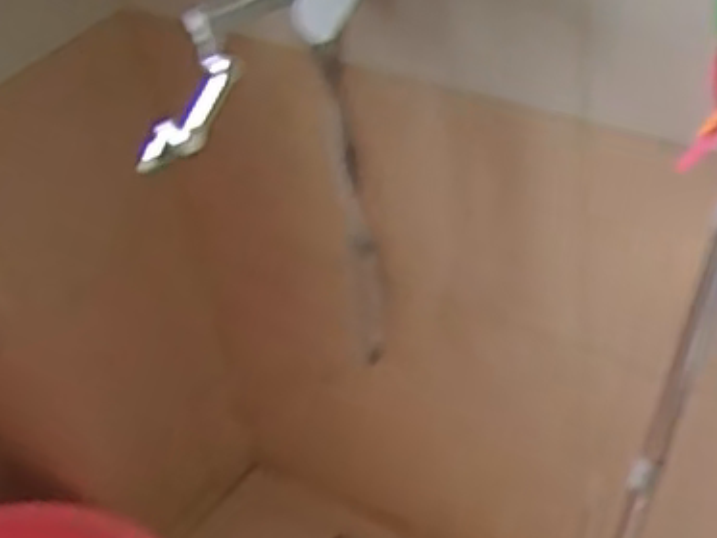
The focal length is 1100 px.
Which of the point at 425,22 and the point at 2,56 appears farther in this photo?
the point at 2,56

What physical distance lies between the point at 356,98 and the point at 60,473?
38.91 inches

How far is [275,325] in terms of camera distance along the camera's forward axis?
1.623m

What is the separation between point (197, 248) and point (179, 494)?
17.82 inches

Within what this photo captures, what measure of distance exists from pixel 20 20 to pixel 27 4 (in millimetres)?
19

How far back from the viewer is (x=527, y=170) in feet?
3.693

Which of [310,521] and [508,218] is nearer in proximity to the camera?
[508,218]

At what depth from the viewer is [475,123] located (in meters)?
1.107

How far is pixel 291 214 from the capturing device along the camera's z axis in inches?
58.11

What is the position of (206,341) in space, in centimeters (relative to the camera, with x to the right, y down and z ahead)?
(-22.8, 10.9, 167.4)

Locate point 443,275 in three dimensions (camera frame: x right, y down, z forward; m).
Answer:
(0.095, 0.008, 1.225)

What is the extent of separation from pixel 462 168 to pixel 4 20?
21.38 inches

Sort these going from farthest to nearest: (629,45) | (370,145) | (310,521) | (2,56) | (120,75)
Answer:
(310,521) → (120,75) → (2,56) → (370,145) → (629,45)

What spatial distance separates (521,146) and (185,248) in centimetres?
61.7

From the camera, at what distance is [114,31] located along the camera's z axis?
1.368 meters

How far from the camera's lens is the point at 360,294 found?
1.268 metres

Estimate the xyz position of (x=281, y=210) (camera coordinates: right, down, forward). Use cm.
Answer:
(-10.1, -7.8, 147.5)

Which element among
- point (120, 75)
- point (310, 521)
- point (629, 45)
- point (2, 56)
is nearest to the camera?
point (629, 45)

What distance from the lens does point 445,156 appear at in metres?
1.130

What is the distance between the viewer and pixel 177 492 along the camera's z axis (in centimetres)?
178.1

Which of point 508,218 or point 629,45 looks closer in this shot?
point 629,45

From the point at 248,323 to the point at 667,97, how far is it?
0.830m

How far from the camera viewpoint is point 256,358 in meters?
1.673
